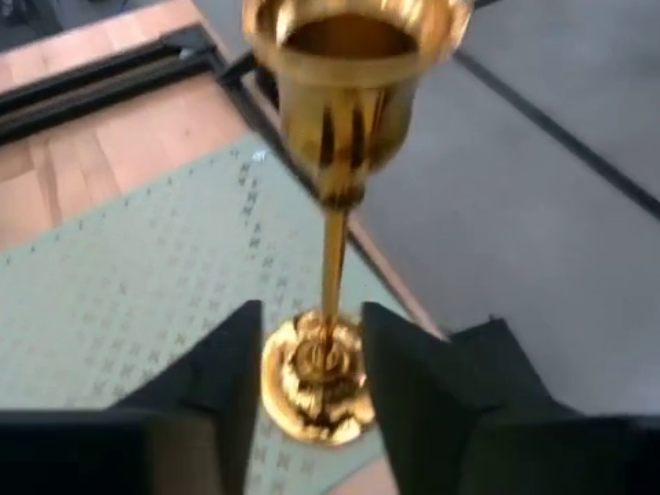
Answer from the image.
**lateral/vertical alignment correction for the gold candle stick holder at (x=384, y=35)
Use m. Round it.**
right by 0.01 meters, then up by 0.06 meters

